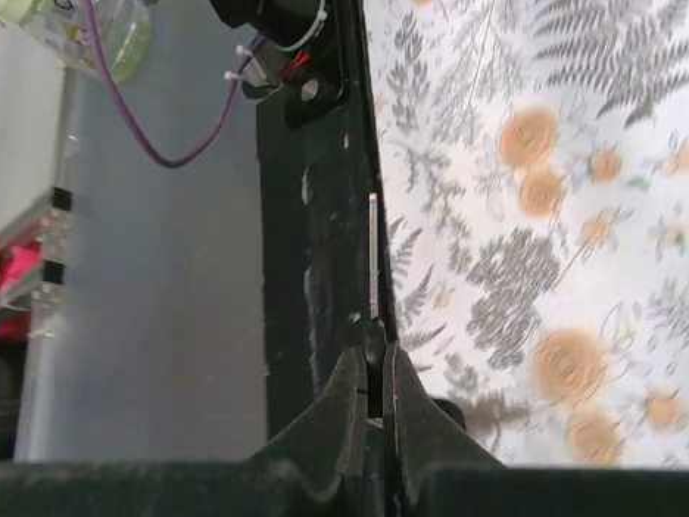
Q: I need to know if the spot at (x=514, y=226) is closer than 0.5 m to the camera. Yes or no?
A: Yes
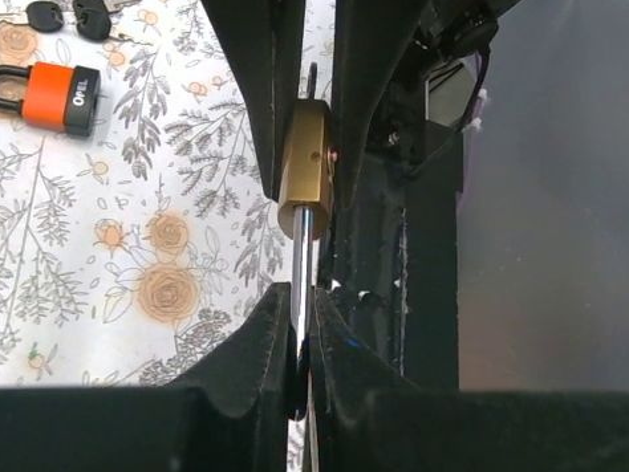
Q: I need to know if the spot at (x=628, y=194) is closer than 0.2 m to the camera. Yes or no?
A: No
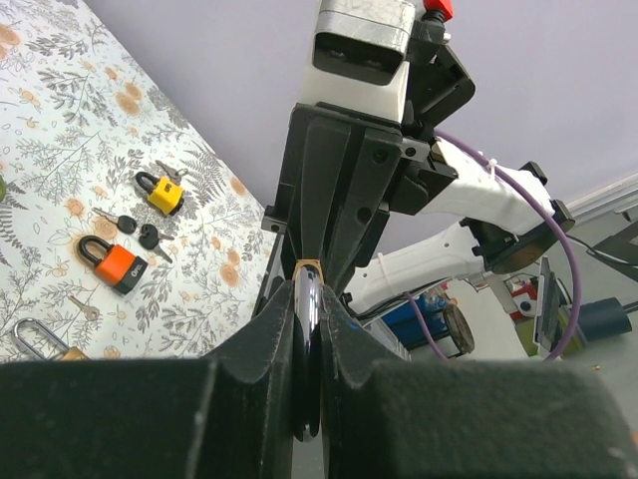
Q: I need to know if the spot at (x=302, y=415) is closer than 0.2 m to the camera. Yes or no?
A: Yes
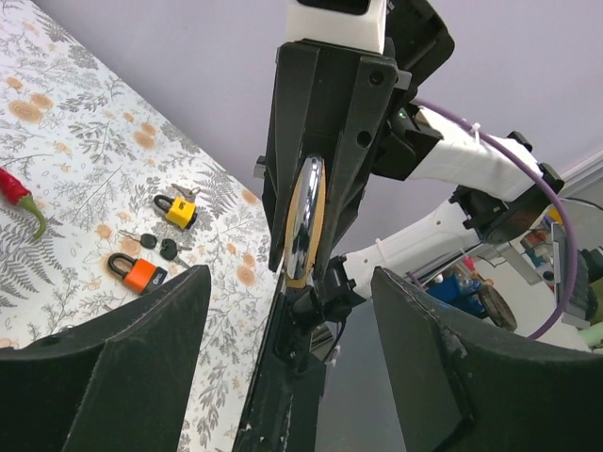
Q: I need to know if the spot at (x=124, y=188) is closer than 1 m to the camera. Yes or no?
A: Yes
